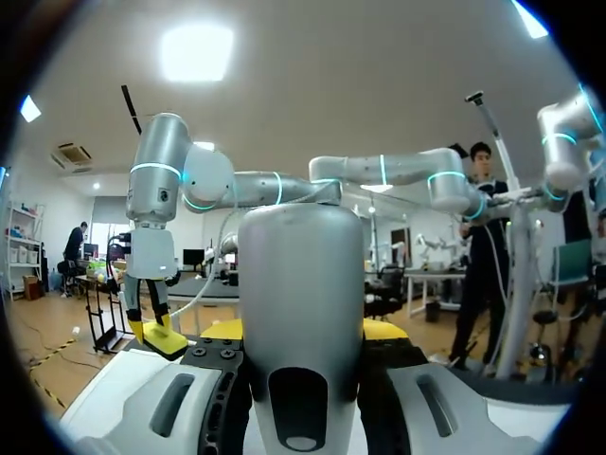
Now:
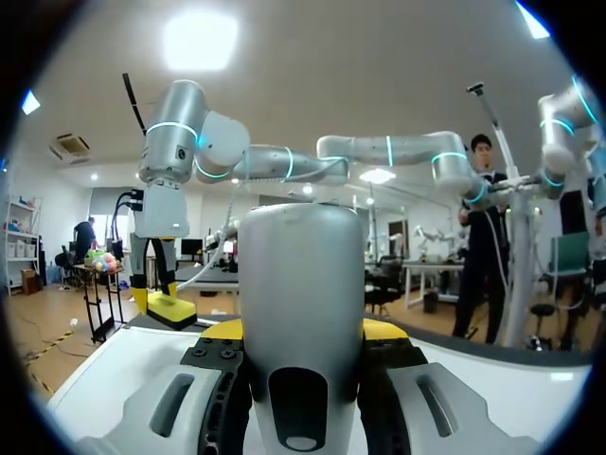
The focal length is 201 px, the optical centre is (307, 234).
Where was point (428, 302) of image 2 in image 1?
[430, 311]
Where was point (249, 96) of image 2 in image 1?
[247, 107]
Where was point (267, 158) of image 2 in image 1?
[255, 186]
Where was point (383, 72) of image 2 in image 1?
[380, 81]
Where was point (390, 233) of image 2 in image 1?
[392, 242]
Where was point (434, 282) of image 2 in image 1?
[436, 290]
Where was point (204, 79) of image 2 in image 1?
[201, 89]
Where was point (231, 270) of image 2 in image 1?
[231, 283]
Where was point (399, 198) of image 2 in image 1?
[400, 206]
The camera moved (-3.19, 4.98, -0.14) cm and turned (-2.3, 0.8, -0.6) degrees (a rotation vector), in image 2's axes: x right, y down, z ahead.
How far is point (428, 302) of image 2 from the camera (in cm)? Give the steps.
Match in image 1: (430, 311)
Lens distortion: too large to triangulate
Estimated depth ≈ 263.2 cm
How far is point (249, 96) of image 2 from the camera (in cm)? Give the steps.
Match in image 1: (247, 107)
Lens distortion: too large to triangulate
Estimated depth ≈ 181.4 cm
